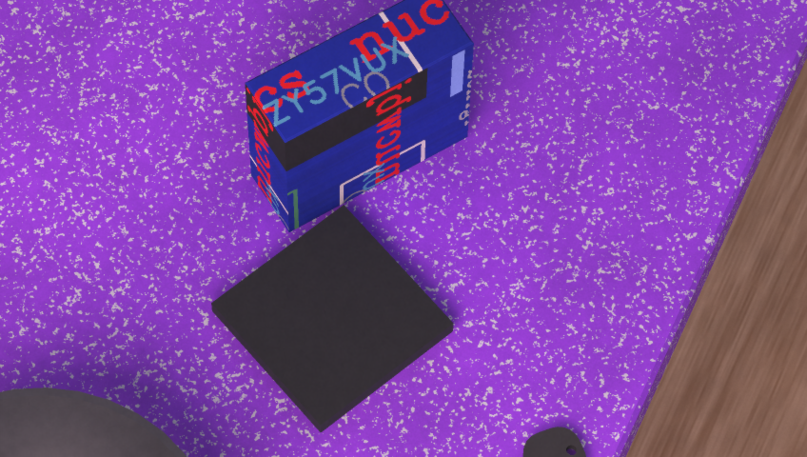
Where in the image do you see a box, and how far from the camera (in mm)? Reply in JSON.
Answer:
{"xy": [359, 109], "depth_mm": 1142}

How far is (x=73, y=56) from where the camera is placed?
4.039 ft

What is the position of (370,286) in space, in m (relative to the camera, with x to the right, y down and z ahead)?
(-0.012, 0.022, 1.181)

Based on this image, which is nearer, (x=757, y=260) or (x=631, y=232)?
(x=631, y=232)

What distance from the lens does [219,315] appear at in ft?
3.868

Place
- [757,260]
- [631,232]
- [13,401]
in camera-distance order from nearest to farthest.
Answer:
[13,401] → [631,232] → [757,260]

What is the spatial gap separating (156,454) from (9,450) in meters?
0.056

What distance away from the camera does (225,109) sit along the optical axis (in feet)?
4.008

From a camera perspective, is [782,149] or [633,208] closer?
[633,208]

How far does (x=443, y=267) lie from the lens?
3.914 feet

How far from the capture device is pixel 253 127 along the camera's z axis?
116.4 centimetres

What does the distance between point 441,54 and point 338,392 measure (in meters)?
0.131

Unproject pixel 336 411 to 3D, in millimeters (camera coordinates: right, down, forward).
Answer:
(-25, 68, 1158)

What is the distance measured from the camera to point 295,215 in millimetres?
1188

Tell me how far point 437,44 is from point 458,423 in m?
0.141

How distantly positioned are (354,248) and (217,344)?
0.207 feet

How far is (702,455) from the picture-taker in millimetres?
1822

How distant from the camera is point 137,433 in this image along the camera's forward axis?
44.23 inches
